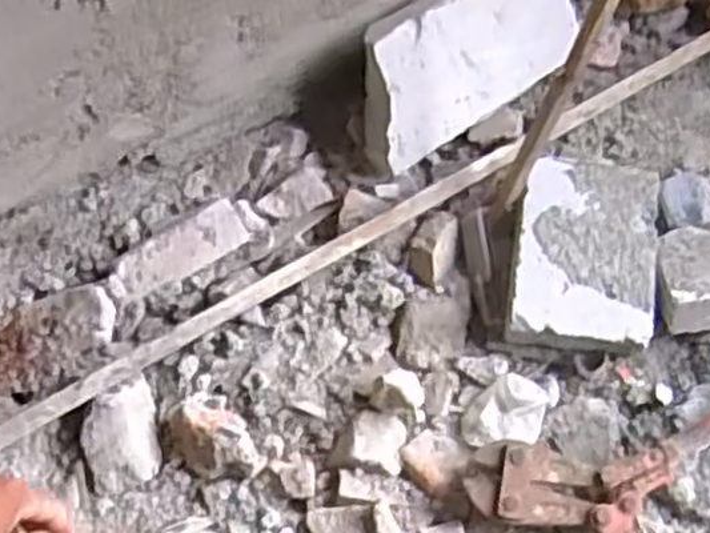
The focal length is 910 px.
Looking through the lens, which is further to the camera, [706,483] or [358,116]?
[358,116]

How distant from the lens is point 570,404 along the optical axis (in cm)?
125.3

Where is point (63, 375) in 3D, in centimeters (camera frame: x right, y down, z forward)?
(-39.9, 14.9, 127.1)

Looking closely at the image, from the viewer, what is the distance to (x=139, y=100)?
1232mm

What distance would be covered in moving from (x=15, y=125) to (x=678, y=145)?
983mm

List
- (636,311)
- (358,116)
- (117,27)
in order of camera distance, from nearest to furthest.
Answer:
(117,27) < (636,311) < (358,116)

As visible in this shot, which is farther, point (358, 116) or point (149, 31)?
point (358, 116)

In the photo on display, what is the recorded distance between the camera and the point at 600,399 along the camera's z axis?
49.21 inches

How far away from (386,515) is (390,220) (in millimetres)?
412

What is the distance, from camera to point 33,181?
125.0 centimetres

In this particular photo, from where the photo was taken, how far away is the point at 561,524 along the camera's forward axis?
1.134m

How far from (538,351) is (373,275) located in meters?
0.262

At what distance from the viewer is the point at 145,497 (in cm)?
121.6

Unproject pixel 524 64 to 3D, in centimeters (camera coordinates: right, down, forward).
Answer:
(25.4, -30.3, 135.7)

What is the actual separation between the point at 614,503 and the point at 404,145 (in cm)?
58.1

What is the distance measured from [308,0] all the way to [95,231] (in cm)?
44.9

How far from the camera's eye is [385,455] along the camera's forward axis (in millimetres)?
1219

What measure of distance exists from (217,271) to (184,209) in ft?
0.353

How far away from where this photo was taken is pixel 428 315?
4.311 ft

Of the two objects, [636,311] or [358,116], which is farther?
[358,116]

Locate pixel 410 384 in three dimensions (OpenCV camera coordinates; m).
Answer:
(0.076, 0.159, 1.231)

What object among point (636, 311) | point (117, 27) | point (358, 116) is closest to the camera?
point (117, 27)

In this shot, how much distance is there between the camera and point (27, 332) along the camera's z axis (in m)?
1.298
